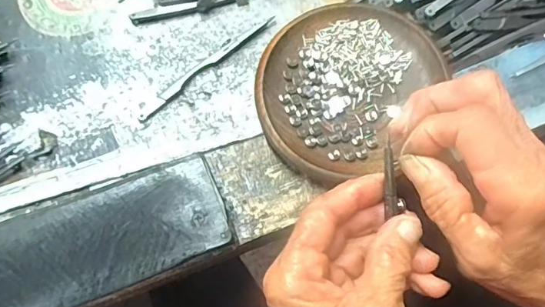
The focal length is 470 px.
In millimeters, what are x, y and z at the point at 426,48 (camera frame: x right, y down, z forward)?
(94, -64, 292)

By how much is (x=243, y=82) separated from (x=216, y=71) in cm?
1.9

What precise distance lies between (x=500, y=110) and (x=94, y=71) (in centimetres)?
23.9

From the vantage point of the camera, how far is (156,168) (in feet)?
0.912

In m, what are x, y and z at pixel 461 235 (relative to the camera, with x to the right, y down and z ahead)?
(0.085, 0.037, 0.210)

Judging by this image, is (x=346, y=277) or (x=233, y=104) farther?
(x=233, y=104)

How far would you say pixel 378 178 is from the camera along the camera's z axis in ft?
0.758

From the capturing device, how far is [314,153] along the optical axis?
278 millimetres

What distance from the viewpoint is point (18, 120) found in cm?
29.7

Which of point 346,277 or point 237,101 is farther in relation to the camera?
point 237,101

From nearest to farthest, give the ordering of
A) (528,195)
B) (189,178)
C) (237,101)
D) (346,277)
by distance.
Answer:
1. (528,195)
2. (346,277)
3. (189,178)
4. (237,101)

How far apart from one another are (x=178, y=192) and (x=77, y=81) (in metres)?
0.104

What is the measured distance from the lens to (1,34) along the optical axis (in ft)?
1.022

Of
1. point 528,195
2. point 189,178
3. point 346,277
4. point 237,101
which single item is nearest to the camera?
point 528,195

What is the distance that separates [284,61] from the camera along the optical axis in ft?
0.977

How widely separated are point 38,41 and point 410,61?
0.239 m

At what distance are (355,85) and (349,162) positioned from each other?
51 mm

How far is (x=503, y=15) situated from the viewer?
29.8 centimetres

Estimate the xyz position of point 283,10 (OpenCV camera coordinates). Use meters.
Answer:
(0.007, -0.094, 0.319)

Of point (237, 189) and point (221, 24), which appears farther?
point (221, 24)

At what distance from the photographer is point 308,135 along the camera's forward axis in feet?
0.930

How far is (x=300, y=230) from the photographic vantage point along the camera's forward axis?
0.701ft

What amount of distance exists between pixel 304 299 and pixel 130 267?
112 mm
